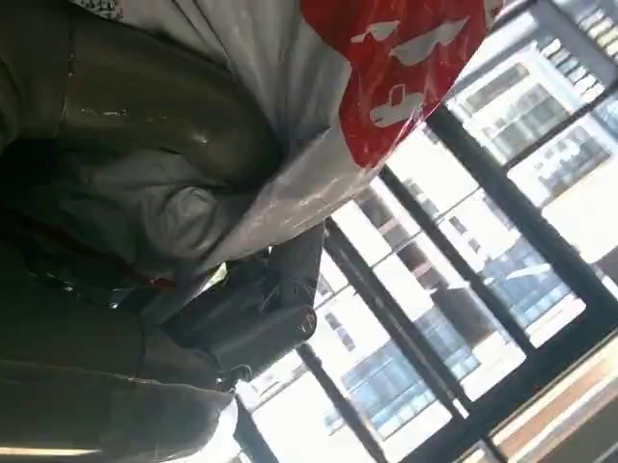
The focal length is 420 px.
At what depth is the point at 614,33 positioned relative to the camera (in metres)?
2.996

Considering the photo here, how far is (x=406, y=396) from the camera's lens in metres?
2.516

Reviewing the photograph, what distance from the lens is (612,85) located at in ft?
9.518

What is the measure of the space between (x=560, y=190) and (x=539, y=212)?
8.97 inches

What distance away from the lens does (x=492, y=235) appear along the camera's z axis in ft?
9.117

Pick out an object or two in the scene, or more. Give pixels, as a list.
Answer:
- parcel (351,68)

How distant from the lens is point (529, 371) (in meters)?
2.416

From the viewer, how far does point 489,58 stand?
3125 millimetres

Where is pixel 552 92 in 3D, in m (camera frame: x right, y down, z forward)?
(1.656, -0.954, 2.970)

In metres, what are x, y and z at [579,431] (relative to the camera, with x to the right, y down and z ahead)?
(1.415, 1.053, 2.279)

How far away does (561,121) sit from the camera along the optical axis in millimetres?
2897

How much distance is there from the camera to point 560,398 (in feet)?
7.814

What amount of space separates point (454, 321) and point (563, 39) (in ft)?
7.060

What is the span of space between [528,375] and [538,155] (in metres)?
1.412

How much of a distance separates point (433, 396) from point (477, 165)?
1.529 metres
